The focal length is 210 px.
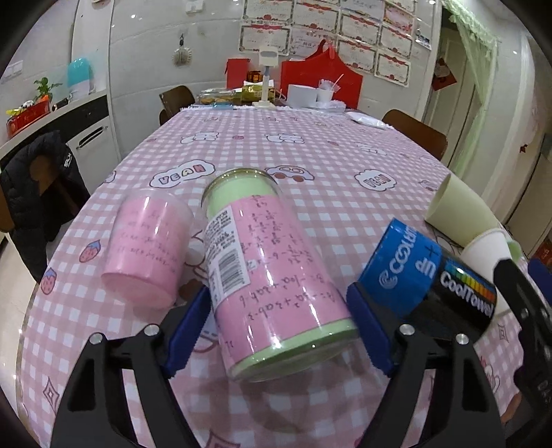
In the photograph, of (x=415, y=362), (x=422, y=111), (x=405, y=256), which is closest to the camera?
(x=415, y=362)

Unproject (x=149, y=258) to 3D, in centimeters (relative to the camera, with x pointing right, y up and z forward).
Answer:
(-7.6, -1.7, 10.9)

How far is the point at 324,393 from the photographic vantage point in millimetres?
103

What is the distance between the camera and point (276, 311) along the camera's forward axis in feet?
0.261

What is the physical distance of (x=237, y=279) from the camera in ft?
0.306

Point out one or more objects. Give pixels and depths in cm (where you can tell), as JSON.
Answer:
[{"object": "small pink cup", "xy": [148, 247], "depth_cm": 11.2}, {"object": "pink-and-green clear cup", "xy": [272, 276]}, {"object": "can", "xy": [427, 282], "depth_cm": 10.4}]

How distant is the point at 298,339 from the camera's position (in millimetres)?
71

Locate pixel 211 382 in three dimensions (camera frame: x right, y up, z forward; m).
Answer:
(-0.041, -0.094, 0.102)

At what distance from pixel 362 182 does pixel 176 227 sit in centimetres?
27.5

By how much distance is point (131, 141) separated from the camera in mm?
1072

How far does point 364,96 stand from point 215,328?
1453mm

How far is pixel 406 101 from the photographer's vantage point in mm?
1088

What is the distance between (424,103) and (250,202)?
173.9cm

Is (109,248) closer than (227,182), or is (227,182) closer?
(109,248)

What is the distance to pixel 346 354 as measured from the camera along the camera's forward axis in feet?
0.407

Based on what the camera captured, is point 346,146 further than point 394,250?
Yes

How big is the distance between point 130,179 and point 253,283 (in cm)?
28.9

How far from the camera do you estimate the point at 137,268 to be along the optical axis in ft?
0.331
